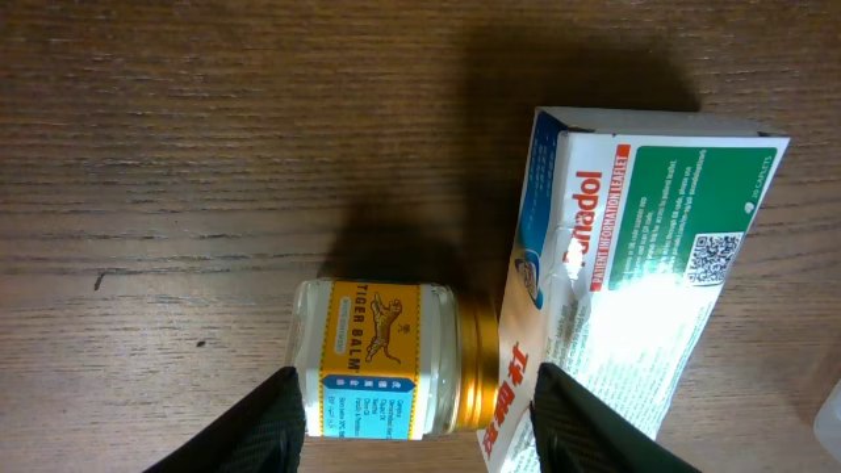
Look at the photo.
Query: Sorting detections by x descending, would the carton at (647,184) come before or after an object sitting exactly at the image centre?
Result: before
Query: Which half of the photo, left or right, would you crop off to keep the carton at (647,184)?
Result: left
